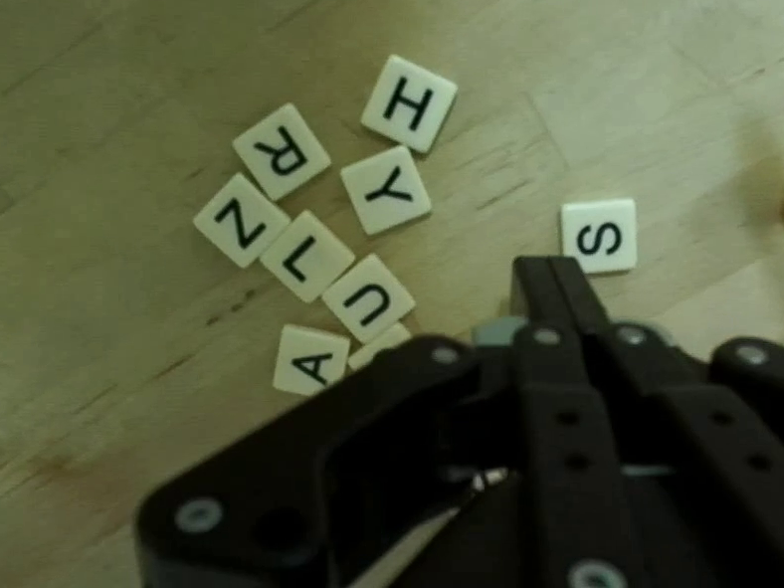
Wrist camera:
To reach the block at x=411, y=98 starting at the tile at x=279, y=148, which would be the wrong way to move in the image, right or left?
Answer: Left.
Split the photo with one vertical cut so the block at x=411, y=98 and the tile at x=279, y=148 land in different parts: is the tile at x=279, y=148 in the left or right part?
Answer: Left.
